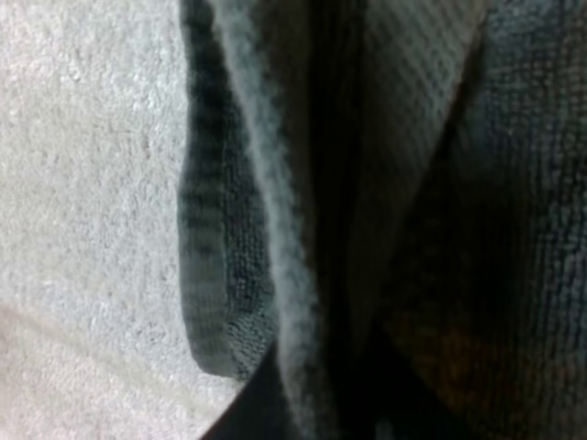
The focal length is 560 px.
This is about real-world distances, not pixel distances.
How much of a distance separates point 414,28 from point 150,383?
0.581 feet

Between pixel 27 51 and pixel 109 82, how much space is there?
1.73 inches

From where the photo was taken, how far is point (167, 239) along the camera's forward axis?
20.3 centimetres

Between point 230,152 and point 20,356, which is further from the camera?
point 20,356

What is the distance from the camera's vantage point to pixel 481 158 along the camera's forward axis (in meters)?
0.112

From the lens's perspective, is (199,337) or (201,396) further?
(201,396)

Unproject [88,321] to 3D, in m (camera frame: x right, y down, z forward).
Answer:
(-0.089, 0.039, 0.237)

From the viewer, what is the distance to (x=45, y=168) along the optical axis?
0.742ft

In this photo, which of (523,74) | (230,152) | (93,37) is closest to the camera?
(523,74)

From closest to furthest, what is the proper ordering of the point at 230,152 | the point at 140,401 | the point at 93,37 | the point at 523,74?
the point at 523,74 < the point at 230,152 < the point at 93,37 < the point at 140,401

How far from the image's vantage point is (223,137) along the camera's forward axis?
0.148m

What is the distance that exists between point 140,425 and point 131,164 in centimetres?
11.2

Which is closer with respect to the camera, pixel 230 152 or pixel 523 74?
pixel 523 74

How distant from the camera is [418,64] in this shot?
10.8cm

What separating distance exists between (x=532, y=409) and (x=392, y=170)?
0.186 ft

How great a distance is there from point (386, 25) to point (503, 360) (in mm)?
72

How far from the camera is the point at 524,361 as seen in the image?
114mm

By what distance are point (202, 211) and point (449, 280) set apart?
0.227 ft

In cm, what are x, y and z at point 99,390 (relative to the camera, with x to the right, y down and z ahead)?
(-8.7, 7.1, 24.5)

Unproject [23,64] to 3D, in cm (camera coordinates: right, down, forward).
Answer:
(-10.7, -6.4, 21.8)

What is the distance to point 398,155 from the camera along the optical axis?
11.2 cm

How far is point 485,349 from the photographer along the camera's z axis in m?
0.117

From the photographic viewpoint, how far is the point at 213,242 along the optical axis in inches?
5.95
